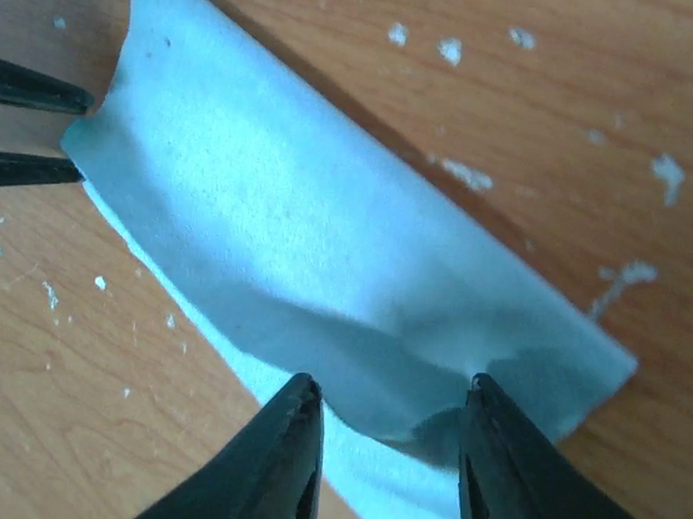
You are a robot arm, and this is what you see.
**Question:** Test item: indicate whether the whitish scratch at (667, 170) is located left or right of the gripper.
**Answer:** Right.

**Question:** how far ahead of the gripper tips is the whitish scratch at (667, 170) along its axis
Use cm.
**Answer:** 0.7 cm.

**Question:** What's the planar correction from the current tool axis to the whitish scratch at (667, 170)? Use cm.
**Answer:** 4.6 cm to the right / 4.4 cm up.

